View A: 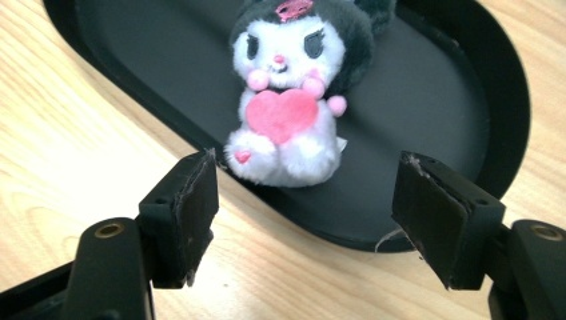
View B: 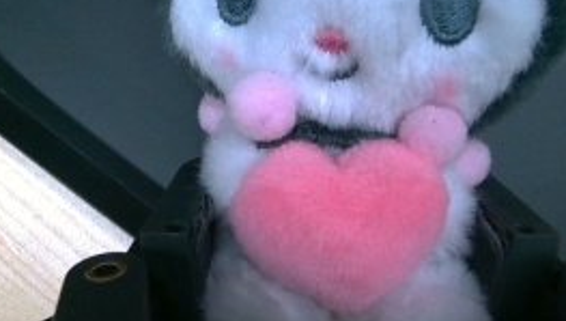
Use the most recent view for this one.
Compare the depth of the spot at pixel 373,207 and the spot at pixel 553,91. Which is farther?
Ranking the spot at pixel 373,207 and the spot at pixel 553,91 by depth, the farther comes out as the spot at pixel 553,91.
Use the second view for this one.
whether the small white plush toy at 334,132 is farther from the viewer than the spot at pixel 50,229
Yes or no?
no
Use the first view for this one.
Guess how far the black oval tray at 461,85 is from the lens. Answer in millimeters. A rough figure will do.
The camera is separated from the black oval tray at 461,85 by 176 millimeters.
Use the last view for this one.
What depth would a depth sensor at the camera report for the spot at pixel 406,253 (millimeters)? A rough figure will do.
The distance between the lens and the spot at pixel 406,253 is 71 millimeters.
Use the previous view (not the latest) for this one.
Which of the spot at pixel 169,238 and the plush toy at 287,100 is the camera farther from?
Of the spot at pixel 169,238 and the plush toy at 287,100, the one sitting further away is the plush toy at 287,100.
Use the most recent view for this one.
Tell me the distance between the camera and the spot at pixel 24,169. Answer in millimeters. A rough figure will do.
The distance between the camera and the spot at pixel 24,169 comes out to 160 millimeters.
